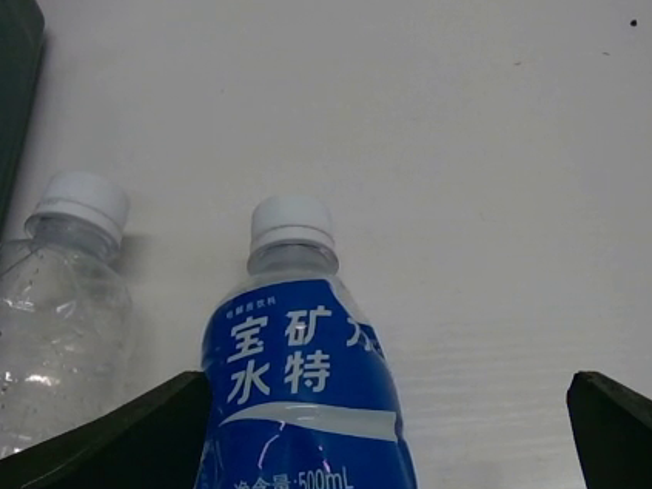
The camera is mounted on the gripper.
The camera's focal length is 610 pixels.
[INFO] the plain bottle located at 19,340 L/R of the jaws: Left
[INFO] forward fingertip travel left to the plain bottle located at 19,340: 1.3 in
